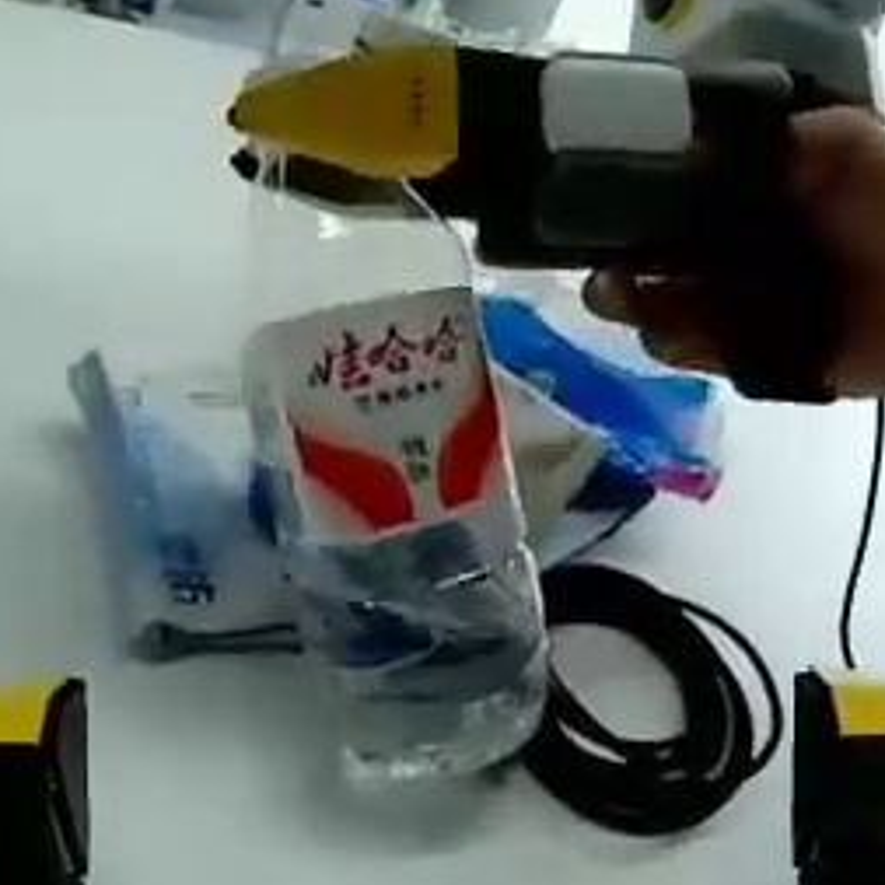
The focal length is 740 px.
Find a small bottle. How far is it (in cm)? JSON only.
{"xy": [383, 445], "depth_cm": 14.6}
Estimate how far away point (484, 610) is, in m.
0.152
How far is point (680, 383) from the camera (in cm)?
33.4
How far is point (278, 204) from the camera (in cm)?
16.4
